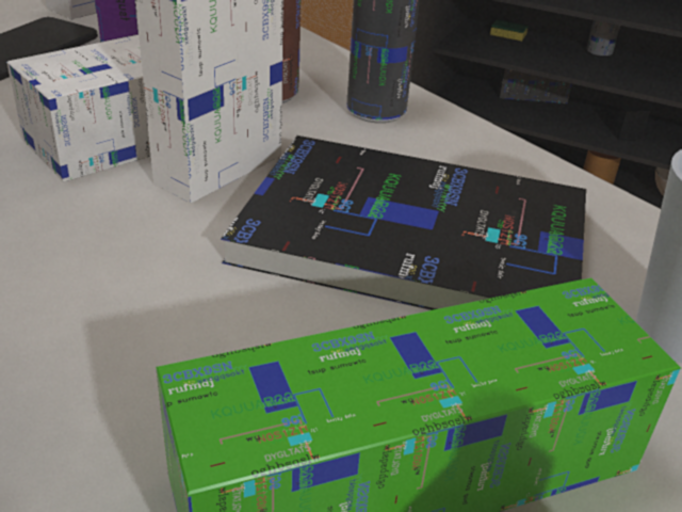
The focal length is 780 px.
Operator: Camera-to-book located at (x=407, y=226) range? Roughly is fine.
Robot: 50 cm, roughly.
Operator: Could you estimate how far the spot at pixel (x=34, y=108) is from the camera? Roughly is fine.
Robot: The camera is 55 cm from the spot at pixel (x=34, y=108).
Operator: Taking the spot at pixel (x=183, y=390) as the reference, how far behind it is the spot at pixel (x=117, y=19) in depth? Roughly is fine.
Robot: Looks like 40 cm.
Operator: Looking at this photo, what's the depth of the spot at pixel (x=59, y=82)? Roughly is fine.
Robot: Roughly 54 cm.
Operator: So how far away from us is the box located at (x=420, y=410) in this picture? Roughly is fine.
Robot: I'd say 31 cm.
Operator: For this image, determine the depth of the spot at pixel (x=247, y=315). Roughly is fine.
Robot: 45 cm.
Operator: Which of the spot at pixel (x=230, y=83) or the spot at pixel (x=483, y=82) is the shorter distance from the camera?
Robot: The spot at pixel (x=230, y=83) is closest.
